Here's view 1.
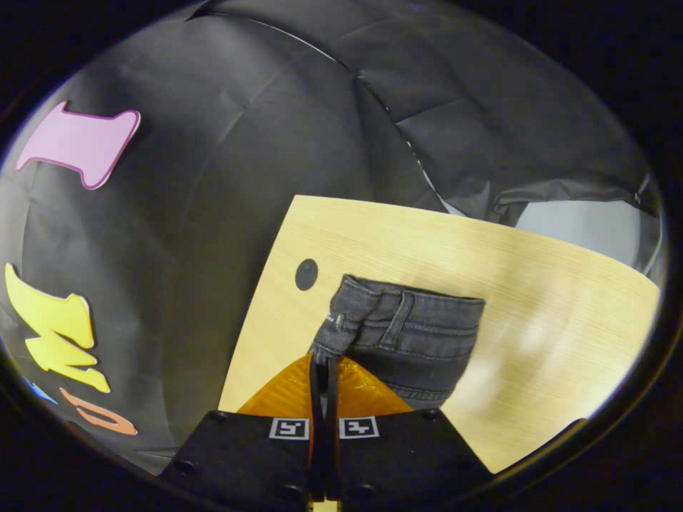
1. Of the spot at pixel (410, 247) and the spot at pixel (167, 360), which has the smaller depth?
The spot at pixel (410, 247).
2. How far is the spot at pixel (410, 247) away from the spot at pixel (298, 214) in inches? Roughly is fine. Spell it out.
Ten inches.
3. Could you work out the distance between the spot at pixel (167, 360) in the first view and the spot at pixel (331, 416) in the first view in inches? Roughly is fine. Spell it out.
Nineteen inches.
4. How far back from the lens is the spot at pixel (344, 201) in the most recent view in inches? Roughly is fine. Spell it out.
Fourteen inches.
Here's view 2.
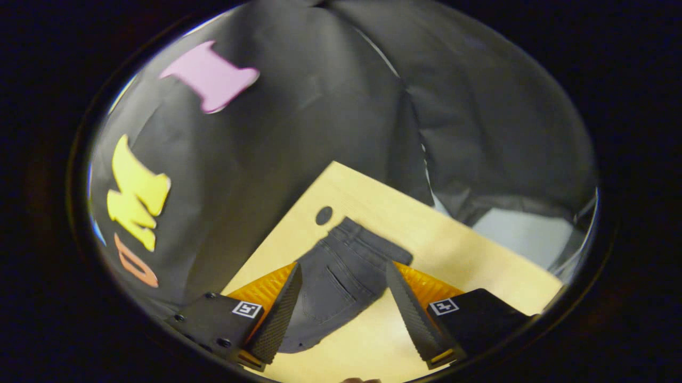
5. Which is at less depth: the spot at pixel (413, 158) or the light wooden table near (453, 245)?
The light wooden table near (453, 245).
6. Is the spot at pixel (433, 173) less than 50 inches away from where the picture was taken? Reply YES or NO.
YES.
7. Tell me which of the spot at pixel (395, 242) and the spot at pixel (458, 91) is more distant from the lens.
The spot at pixel (458, 91).
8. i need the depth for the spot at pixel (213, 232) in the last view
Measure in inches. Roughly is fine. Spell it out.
Sixteen inches.
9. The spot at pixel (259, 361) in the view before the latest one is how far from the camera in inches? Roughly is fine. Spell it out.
Fifteen inches.
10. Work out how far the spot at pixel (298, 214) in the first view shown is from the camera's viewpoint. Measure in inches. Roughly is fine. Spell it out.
Seventeen inches.
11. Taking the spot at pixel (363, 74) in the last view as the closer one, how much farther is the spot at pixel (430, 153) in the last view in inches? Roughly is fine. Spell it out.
Twelve inches.
